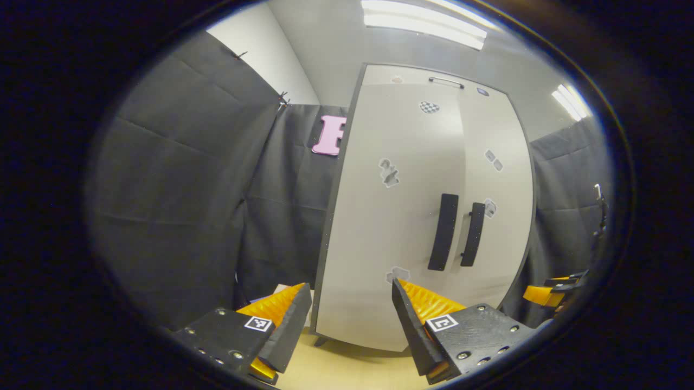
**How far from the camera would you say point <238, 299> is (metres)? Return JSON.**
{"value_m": 0.731}

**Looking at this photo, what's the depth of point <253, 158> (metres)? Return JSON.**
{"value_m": 0.893}

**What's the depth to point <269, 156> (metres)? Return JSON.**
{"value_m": 0.968}

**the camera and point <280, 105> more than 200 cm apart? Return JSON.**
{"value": false}

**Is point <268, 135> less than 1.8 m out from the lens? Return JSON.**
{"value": true}

